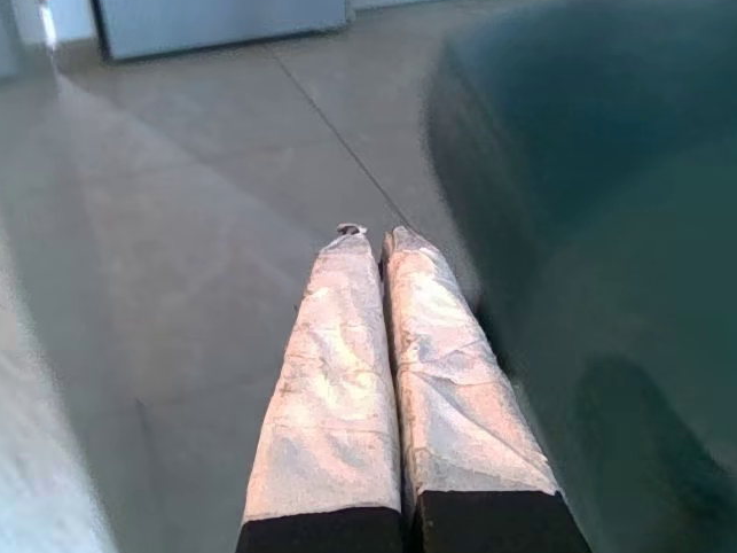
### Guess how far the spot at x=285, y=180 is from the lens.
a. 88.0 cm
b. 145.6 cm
b.

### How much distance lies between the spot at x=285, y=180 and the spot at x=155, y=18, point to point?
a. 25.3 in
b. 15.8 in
a.

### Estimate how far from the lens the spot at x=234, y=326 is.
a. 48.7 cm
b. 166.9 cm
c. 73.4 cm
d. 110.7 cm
d.

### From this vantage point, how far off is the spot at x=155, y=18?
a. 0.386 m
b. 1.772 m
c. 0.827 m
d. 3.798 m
b.

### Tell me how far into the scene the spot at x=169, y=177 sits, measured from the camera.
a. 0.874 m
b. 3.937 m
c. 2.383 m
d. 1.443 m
d.

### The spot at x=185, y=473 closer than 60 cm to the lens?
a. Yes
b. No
b.

